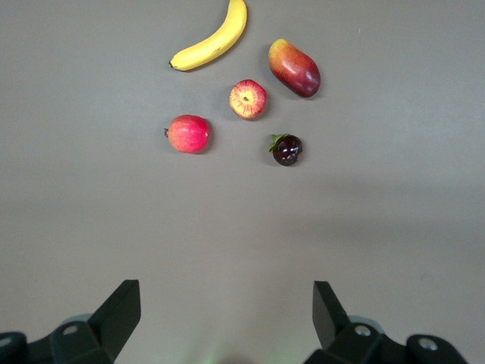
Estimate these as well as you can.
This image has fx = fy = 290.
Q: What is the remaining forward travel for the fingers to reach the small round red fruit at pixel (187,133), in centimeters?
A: 40.2 centimeters
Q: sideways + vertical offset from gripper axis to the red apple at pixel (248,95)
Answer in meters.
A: right: 0.016 meters; up: 0.194 meters
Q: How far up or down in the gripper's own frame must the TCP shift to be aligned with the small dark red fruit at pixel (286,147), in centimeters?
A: up: 9.9 centimeters
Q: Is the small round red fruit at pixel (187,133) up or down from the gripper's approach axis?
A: up
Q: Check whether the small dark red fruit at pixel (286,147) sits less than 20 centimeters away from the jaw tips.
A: nope
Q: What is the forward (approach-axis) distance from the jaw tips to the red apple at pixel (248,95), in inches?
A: 15.5 inches
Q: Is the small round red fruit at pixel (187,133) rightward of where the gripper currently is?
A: nope
